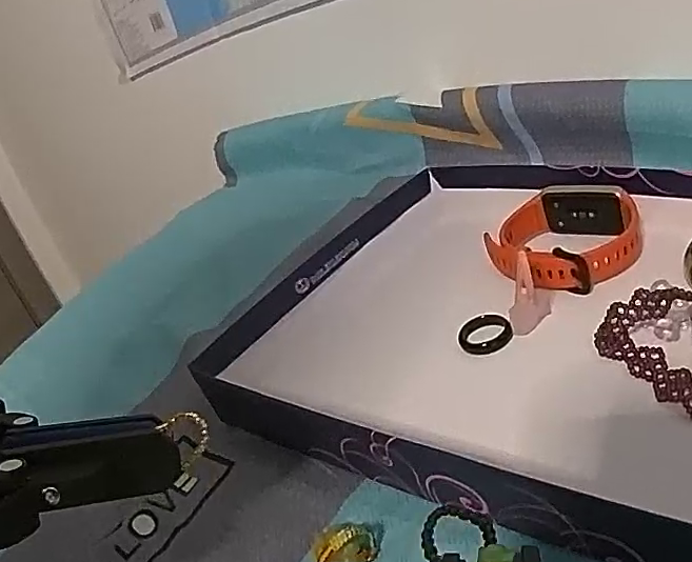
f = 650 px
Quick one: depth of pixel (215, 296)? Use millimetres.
404 millimetres from the camera.
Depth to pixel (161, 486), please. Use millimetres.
It's roughly 174 millimetres from the lens.
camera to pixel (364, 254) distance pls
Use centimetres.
I'd estimate 33.8 centimetres.
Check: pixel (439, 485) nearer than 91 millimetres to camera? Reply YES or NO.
NO.
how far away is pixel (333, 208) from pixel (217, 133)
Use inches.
Estimated: 12.0 inches.
